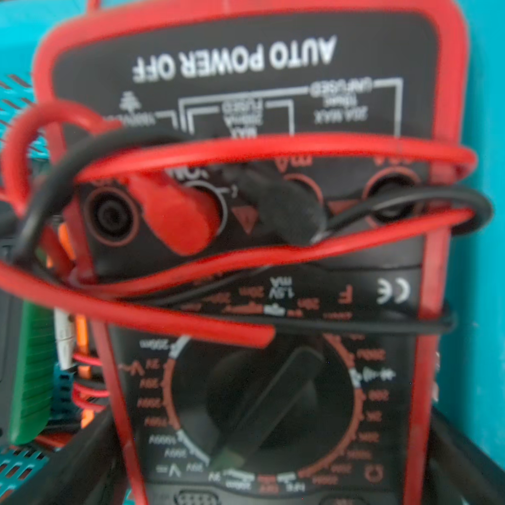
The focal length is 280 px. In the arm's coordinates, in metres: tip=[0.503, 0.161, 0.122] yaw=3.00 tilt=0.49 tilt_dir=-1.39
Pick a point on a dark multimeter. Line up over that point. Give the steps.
Dark multimeter: at (242, 69)
Spot straight below the gripper: (269, 410)
Offset right in the image ≈ 0.000 m
Offset up in the image ≈ 0.082 m
Image right, in the arm's axes = (cos(yaw), sin(yaw)) = (cos(3.00), sin(3.00)) = (-0.990, 0.141)
Image up, in the arm's axes = (-sin(yaw), cos(yaw)) = (-0.141, -0.990)
Move = offset right · image right + offset up · image up = 0.000 · (-0.990, 0.141) + 0.082 · (-0.141, -0.990) = (-0.012, -0.081) m
Goal = tip + move = (0.503, 0.161) + (-0.012, -0.081) = (0.491, 0.080) m
Distance to move = √((-0.012)² + (-0.081)²) = 0.082 m
Lined up before the move (within 0.02 m)? 0.082 ≥ 0.02, so no
